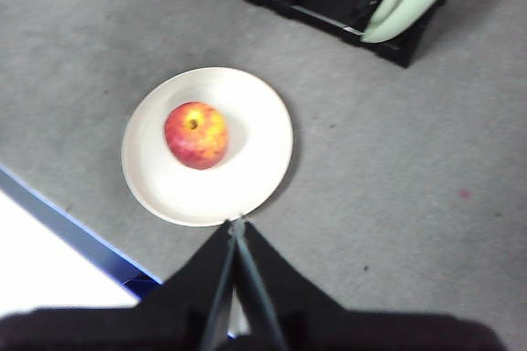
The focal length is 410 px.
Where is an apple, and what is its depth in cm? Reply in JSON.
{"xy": [195, 127], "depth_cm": 44.3}
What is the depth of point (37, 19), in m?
0.620
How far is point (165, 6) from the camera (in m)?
0.597
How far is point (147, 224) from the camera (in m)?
0.481
